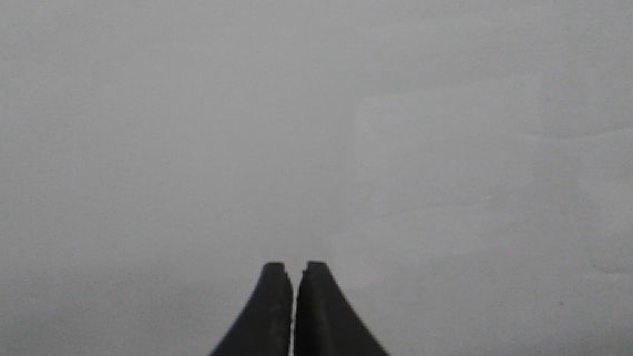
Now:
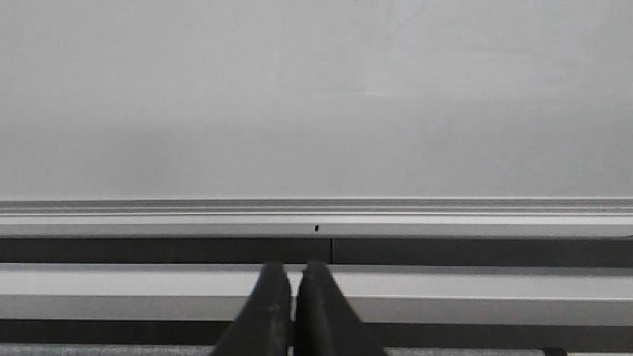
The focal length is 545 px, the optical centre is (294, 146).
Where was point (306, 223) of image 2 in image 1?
out of view
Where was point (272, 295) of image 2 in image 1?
on the gripper
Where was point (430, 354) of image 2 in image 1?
out of view
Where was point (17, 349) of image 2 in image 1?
out of view
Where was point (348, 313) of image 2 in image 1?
on the gripper
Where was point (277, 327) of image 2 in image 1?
on the gripper
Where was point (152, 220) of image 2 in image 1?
out of view
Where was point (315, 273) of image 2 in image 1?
on the gripper
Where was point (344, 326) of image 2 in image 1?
on the gripper
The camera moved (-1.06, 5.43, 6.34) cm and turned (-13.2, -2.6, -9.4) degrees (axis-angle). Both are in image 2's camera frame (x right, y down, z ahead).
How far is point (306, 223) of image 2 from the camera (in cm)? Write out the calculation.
In image 1: out of view, so can't triangulate
Depth ≈ 31.0 cm
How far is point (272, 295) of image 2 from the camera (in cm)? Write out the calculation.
In image 1: it moves with the camera, so can't triangulate
Depth ≈ 9.5 cm
